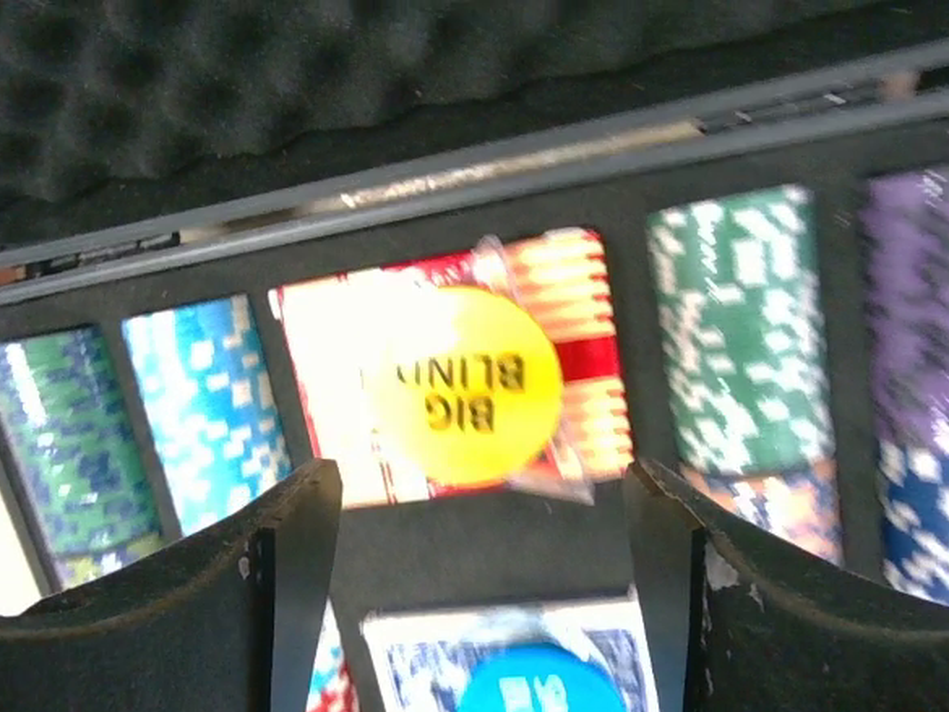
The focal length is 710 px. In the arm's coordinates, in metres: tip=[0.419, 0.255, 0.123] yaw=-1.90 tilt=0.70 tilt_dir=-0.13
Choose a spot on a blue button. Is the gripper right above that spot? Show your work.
Blue button: at (541, 706)
Spot straight below the gripper: (502, 438)
Error right in the picture ≈ 0.011 m
Error up in the picture ≈ -0.081 m
Picture right, in the arm's axes = (cos(yaw), sin(yaw)) = (cos(-1.90), sin(-1.90)) = (-0.323, -0.946)
Picture up, in the arm's axes = (-sin(yaw), cos(yaw)) = (0.946, -0.323)
Move = error right × picture right + error up × picture up = 0.011 × (-0.323, -0.946) + (-0.081) × (0.946, -0.323) = (-0.080, 0.016) m
Goal = tip + move = (0.419, 0.255) + (-0.080, 0.016) = (0.339, 0.271) m
Distance to move = √((-0.080)² + 0.016²) = 0.082 m
Lined up (within 0.02 m)? 0.082 ≥ 0.02, so no
